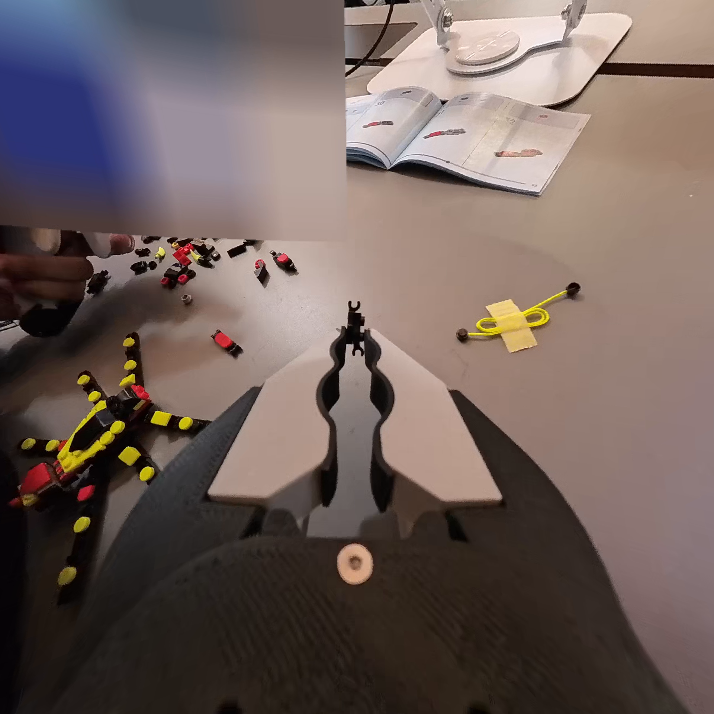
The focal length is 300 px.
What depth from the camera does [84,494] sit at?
177mm

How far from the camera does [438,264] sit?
8.31 inches

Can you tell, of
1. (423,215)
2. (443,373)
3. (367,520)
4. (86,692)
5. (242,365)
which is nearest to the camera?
(86,692)

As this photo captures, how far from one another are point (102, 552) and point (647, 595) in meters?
0.262

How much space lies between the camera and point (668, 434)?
134mm

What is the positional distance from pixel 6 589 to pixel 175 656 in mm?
235

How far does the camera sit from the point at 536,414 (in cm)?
15.1

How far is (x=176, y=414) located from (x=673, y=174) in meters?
0.370

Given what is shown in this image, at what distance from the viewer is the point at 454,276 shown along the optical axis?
203 millimetres

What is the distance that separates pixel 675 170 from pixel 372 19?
514 millimetres

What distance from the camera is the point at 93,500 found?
0.595 ft

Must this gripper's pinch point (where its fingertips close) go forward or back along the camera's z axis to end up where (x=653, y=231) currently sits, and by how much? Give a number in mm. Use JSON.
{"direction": "forward", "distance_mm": 30}

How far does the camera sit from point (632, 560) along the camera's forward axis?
4.65 inches

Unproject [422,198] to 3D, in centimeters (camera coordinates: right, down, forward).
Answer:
(5.4, -13.1, 24.7)

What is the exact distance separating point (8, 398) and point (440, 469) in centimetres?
36.2

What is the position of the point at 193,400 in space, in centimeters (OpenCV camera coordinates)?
(-11.2, 3.0, 20.6)

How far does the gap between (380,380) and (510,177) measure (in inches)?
8.78

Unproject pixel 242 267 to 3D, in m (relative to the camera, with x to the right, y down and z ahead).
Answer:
(-0.100, -0.078, 0.261)

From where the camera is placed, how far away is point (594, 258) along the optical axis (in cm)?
18.4

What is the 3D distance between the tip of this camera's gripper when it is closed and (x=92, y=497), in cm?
19.0

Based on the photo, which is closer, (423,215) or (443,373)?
(443,373)

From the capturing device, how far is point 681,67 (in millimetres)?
246

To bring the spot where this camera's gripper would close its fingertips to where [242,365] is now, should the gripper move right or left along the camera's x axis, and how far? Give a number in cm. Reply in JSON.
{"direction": "left", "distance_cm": 8.1}

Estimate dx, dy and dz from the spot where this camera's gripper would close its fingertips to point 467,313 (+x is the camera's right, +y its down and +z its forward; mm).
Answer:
(69, -13, 35)

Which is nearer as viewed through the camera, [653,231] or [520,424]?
[520,424]

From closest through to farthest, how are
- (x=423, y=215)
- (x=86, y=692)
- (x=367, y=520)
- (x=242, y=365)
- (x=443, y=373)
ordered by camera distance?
(x=86, y=692), (x=367, y=520), (x=443, y=373), (x=242, y=365), (x=423, y=215)
